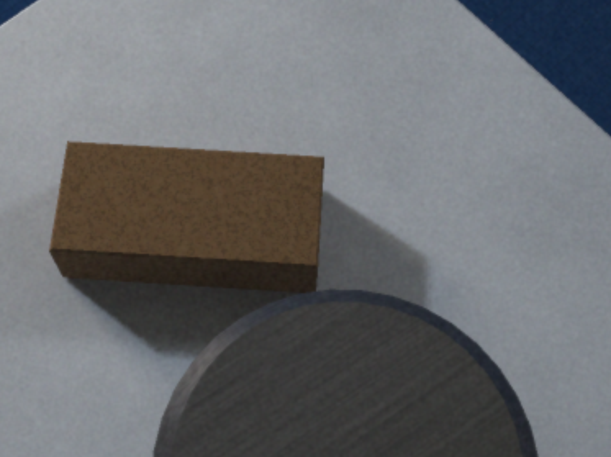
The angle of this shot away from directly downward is 23 deg.
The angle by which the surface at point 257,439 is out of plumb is 90 deg.
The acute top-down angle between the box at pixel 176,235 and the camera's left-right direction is 3 deg.
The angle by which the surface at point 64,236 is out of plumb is 90 deg.
